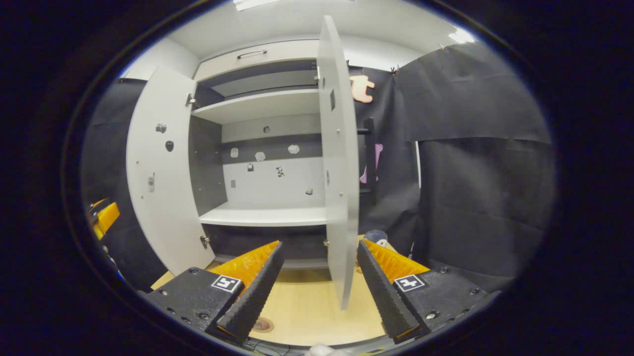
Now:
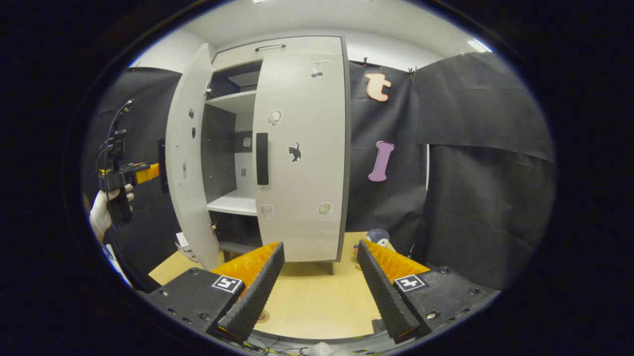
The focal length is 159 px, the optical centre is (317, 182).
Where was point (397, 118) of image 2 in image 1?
[384, 119]
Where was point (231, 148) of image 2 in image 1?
[218, 160]
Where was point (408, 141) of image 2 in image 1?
[397, 140]
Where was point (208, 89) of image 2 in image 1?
[191, 100]
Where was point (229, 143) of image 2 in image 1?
[217, 154]
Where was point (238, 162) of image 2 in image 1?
[227, 174]
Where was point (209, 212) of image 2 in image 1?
[201, 225]
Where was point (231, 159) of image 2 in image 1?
[220, 171]
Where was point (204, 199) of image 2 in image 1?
[195, 212]
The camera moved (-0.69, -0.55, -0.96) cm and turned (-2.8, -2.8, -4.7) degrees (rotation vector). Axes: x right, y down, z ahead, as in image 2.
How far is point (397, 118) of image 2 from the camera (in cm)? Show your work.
In image 1: (384, 119)
Lens distortion: too large to triangulate
Depth by eye ≈ 92.6 cm
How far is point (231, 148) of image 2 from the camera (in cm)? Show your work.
In image 1: (218, 160)
Lens distortion: too large to triangulate
Depth by eye ≈ 69.9 cm
